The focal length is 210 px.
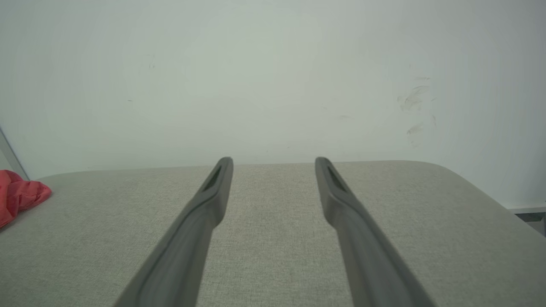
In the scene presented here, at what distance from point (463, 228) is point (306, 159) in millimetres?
426

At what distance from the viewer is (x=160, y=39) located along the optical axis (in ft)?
1.843

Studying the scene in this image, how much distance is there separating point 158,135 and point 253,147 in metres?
0.314

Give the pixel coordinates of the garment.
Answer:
[19, 193]

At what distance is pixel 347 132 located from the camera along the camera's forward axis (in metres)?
0.619

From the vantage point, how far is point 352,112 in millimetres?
595

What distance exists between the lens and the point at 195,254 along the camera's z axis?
66mm

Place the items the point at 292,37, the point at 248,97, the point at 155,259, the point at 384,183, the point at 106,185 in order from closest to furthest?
the point at 155,259 < the point at 384,183 < the point at 106,185 < the point at 292,37 < the point at 248,97

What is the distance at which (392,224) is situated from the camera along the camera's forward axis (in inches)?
11.38

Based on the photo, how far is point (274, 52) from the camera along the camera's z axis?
551 millimetres

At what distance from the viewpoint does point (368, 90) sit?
56.8cm

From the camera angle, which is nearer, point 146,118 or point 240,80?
point 240,80

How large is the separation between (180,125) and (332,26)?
51.6 cm

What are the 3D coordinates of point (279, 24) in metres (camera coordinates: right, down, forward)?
(0.018, -0.325, 0.526)

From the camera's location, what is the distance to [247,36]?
1.778 feet

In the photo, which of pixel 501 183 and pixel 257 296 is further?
pixel 501 183

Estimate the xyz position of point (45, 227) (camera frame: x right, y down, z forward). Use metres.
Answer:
(-0.382, 0.127, 0.328)
